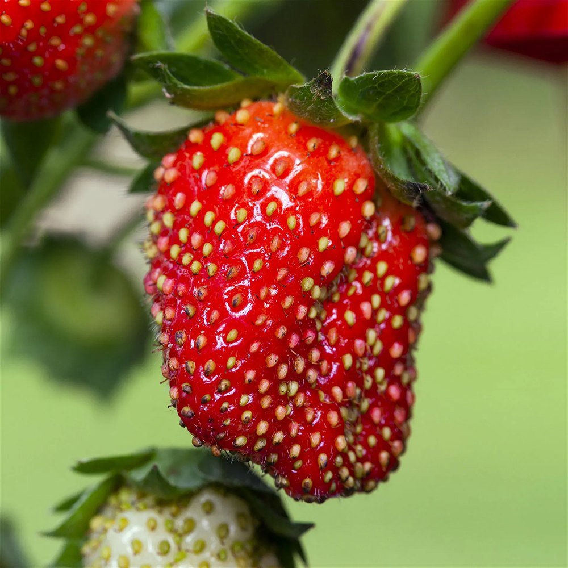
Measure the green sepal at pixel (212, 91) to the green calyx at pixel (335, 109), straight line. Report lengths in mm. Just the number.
13
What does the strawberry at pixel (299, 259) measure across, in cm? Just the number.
3.5
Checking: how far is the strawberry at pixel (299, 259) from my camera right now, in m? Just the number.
0.114
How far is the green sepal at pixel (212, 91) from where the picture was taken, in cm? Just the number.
12.2
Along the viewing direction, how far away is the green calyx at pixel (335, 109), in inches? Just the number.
4.6
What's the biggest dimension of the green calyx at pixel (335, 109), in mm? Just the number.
41
